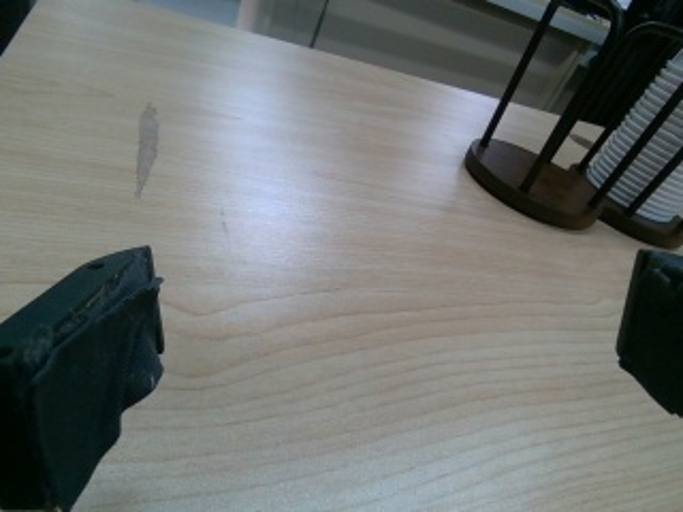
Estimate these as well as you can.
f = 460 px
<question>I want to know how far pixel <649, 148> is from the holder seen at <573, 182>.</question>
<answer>Roughly 0.056 m.</answer>
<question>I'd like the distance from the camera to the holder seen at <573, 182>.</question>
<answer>Roughly 0.367 m.</answer>
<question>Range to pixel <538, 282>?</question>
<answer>Roughly 0.253 m.</answer>
